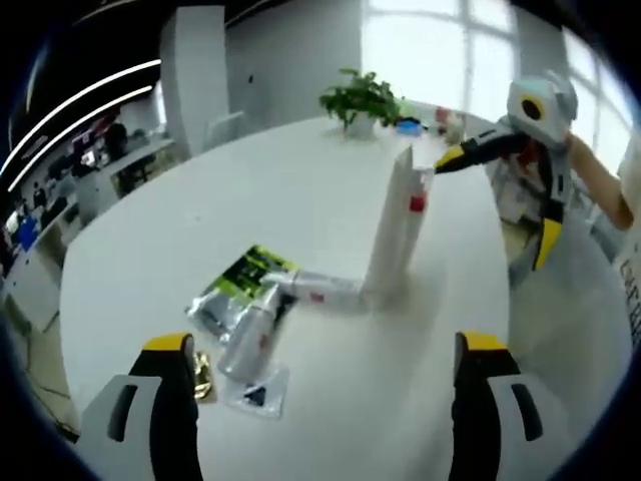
Input: The white table seen at [200, 200] — depth, in cm? Return JSON.
Output: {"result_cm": 48.2}
Input: Does the gap between the lens and the tall white tube seen at [393, 236] exceed 7 centimetres? Return JSON.
Output: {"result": true}
Input: Judge whether the green-black sachet seen at [245, 274] lies more than 40 centimetres away from the camera. Return JSON.
Output: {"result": false}
Input: How far does the green-black sachet seen at [245, 274] sit from the tall white tube seen at [393, 236], in cm? Return JSON.
Output: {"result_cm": 21.4}
Input: Check whether the distance from the camera to the potted plant seen at [360, 101] is below 48 centimetres. Return JSON.
Output: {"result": false}
Input: what depth is the small flat sachet seen at [258, 391] at
Report lengths in cm. Return JSON.
Output: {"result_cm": 17.1}
Input: In this image, which is closer: pixel [158, 324] or pixel [154, 228]? Return JSON.
Output: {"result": "pixel [158, 324]"}
